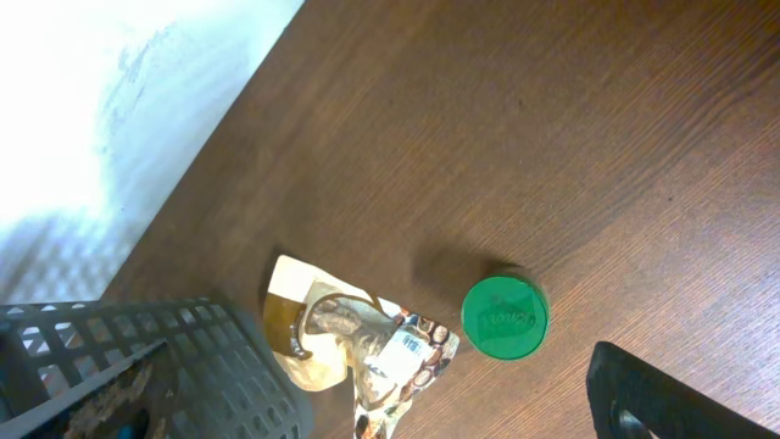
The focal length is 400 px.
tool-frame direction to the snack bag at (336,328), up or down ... down
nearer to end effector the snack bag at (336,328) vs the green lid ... the green lid
